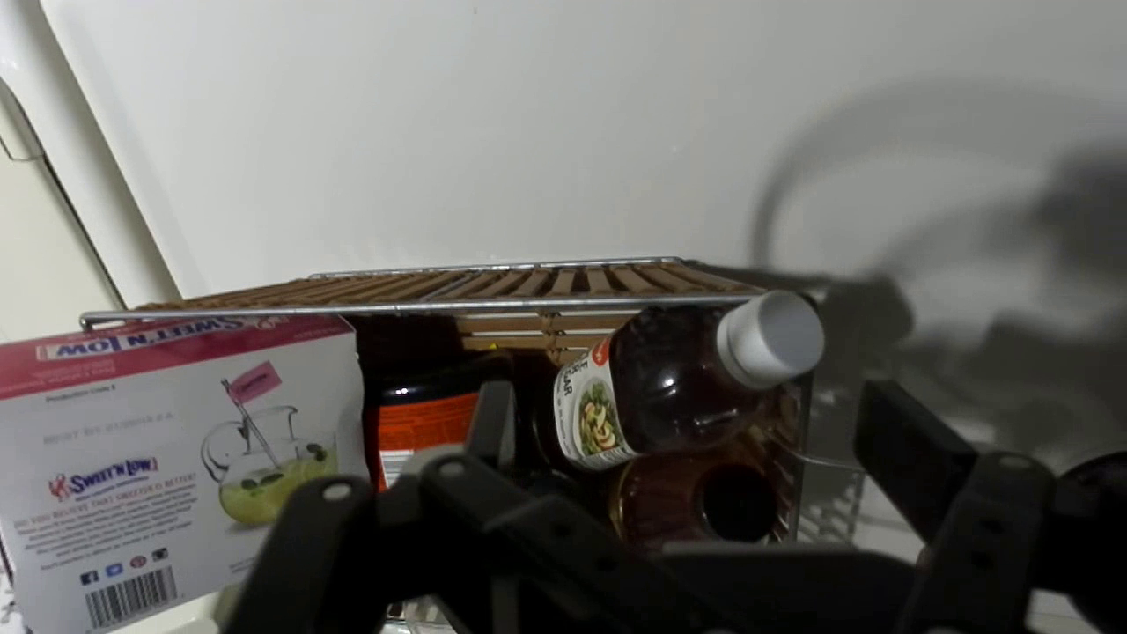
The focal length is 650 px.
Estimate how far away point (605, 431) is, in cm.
26.9
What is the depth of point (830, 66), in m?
0.291
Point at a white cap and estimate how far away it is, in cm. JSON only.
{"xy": [769, 333], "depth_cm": 20.8}
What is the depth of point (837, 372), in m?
0.368
